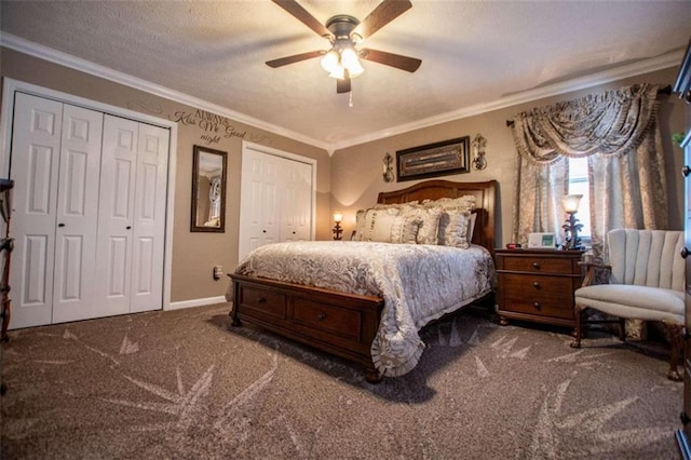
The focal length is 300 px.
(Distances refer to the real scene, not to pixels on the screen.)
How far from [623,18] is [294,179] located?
3815 mm

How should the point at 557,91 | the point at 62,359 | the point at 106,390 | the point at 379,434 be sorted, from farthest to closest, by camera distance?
1. the point at 557,91
2. the point at 62,359
3. the point at 106,390
4. the point at 379,434

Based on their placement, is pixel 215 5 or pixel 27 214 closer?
pixel 215 5

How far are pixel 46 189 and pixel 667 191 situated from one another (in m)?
5.33

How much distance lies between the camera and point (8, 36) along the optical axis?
245cm

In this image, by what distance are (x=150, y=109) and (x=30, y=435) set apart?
3.06 m

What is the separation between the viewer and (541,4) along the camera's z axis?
2.04m

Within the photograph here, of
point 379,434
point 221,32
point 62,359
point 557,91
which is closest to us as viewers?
point 379,434

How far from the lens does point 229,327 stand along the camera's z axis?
8.74 ft

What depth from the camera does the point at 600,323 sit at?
2328 mm

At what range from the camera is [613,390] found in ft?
5.29

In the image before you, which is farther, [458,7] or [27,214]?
[27,214]

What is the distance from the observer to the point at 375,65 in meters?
2.80

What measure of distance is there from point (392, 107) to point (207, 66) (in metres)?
2.06

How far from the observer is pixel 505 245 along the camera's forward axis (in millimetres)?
3387

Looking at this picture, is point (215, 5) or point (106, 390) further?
point (215, 5)

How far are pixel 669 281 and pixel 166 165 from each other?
4.71 m

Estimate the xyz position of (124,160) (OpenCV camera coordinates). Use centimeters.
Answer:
(-226, -71, 308)

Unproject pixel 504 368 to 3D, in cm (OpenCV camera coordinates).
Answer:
(99, 87, 188)

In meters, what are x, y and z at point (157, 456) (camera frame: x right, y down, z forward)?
(-0.68, 0.82, 1.09)

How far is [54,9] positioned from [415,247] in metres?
3.12

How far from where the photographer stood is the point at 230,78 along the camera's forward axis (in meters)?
3.07

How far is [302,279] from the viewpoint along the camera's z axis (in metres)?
2.20
